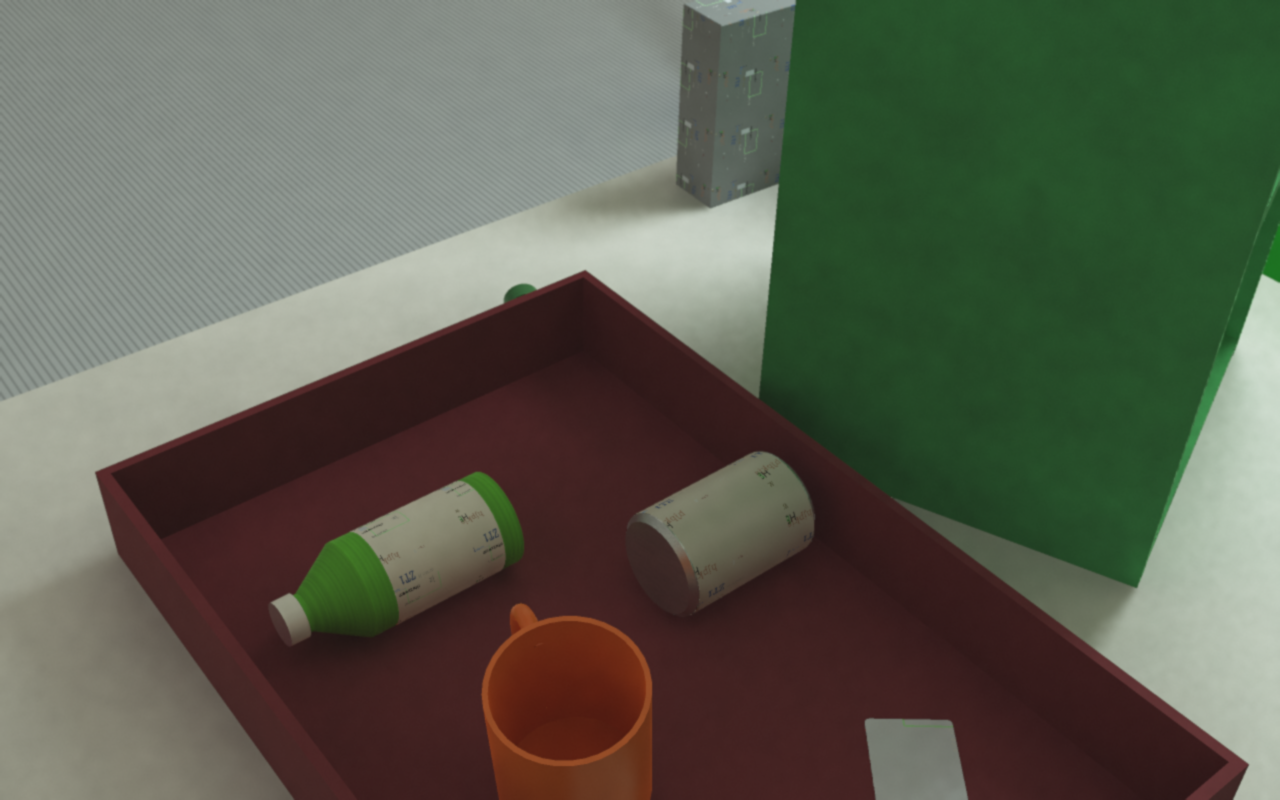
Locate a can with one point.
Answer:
(720, 533)

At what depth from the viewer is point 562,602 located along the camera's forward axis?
0.965m

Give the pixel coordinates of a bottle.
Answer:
[404, 562]

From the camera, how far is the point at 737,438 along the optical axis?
105.1cm

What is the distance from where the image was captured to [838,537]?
39.29 inches

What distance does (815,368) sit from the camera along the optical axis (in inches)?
40.47

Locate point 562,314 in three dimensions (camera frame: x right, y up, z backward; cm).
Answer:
(-6.1, 6.7, -114.6)

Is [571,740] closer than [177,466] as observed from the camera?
Yes

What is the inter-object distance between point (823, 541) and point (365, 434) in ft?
1.133

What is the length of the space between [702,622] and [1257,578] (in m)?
0.388

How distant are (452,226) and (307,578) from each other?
207.7cm

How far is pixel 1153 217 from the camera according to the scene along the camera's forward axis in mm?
839

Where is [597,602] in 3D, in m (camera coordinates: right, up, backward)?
(-0.028, -0.135, -0.966)

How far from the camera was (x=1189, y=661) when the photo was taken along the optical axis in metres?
0.941

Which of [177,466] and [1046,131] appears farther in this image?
[177,466]

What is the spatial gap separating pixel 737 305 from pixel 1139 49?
0.504 meters

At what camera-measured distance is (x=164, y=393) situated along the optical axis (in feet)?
3.719

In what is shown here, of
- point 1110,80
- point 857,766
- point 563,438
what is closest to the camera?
point 1110,80

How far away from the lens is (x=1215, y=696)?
3.014 ft
